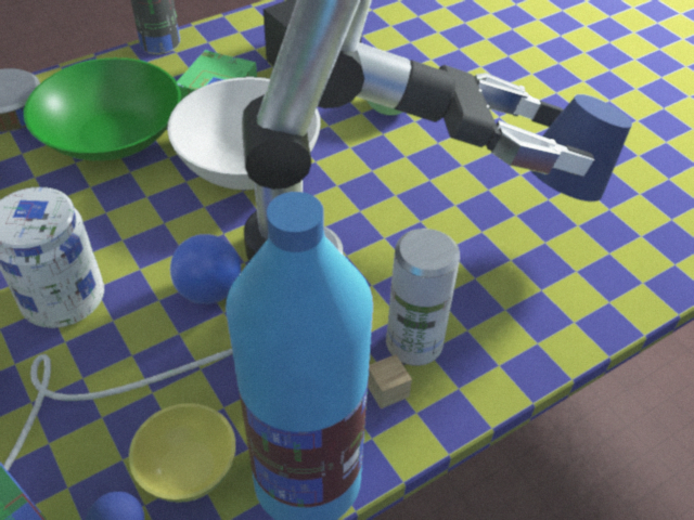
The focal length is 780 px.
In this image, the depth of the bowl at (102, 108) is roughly nine hundred fifty-two millimetres.
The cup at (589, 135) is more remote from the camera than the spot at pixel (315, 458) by one hundred eighty-three millimetres.
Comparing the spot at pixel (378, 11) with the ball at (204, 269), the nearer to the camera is the ball at (204, 269).
